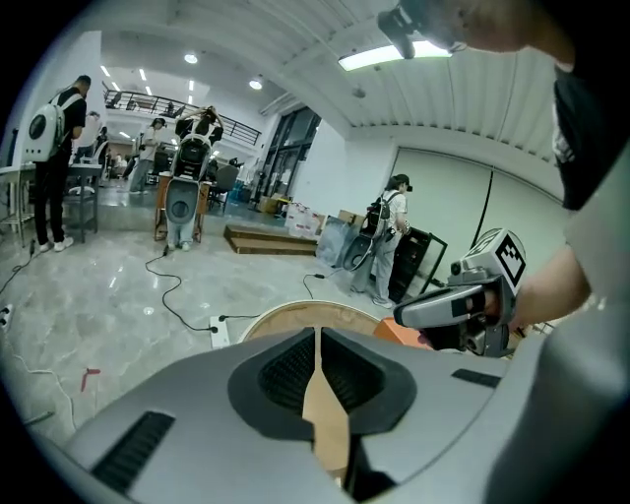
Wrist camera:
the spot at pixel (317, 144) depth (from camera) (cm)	362
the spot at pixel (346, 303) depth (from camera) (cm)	154
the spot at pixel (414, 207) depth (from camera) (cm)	230
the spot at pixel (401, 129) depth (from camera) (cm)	212
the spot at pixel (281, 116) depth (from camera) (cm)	558
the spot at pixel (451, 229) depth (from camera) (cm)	191
